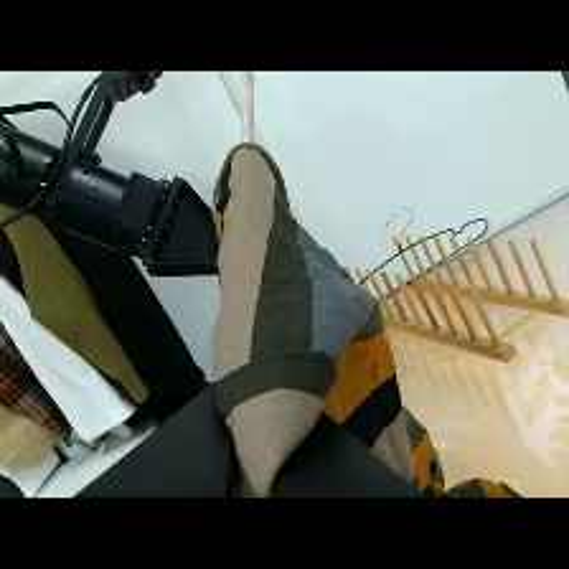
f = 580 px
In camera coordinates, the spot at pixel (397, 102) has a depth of 37.2 inches.
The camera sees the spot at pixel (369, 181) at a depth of 38.0 inches.
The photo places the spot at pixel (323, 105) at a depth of 36.4 inches.
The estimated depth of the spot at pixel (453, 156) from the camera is 38.7 inches.
